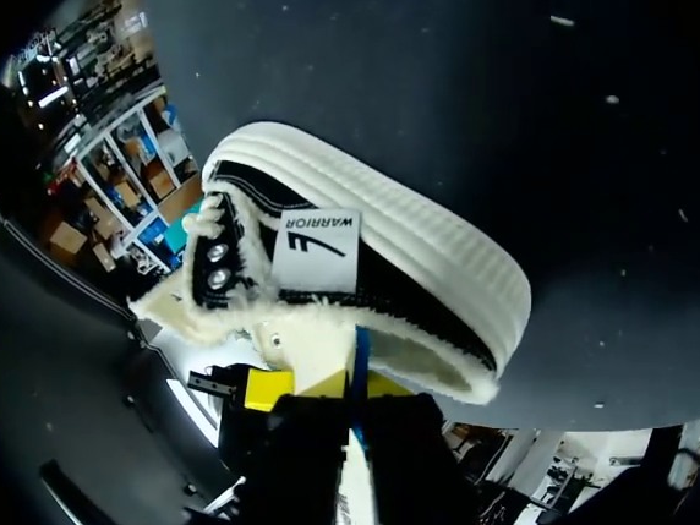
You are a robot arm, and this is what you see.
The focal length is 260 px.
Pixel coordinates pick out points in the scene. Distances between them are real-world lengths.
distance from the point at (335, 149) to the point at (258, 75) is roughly 7.3 centimetres
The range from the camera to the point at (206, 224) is 12.7 centimetres.
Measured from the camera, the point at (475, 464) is 151.7 centimetres away.
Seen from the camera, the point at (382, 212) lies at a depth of 10.5 centimetres.
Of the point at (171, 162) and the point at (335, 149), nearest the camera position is the point at (335, 149).
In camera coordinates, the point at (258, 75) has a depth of 11.7 centimetres.
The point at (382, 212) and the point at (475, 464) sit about 251.1 centimetres from each other.
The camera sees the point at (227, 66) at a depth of 12.8 centimetres.
